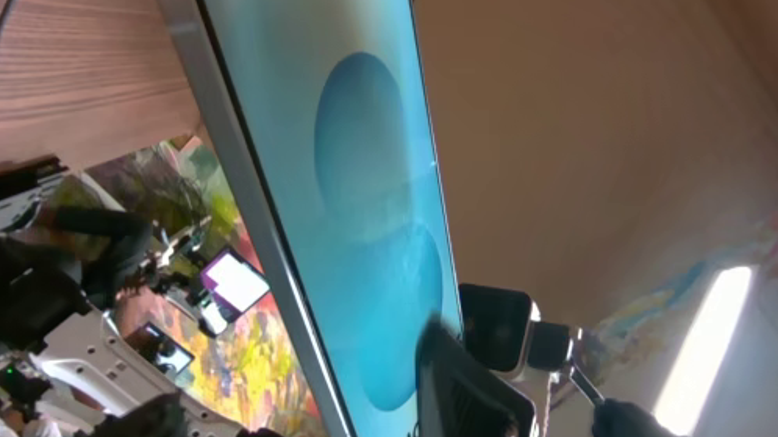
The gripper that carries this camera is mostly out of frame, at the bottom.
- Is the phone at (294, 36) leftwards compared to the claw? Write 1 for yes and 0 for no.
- 1
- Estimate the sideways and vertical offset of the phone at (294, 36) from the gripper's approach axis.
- Left 18 mm / up 66 mm.
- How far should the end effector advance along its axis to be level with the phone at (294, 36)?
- Approximately 25 mm.
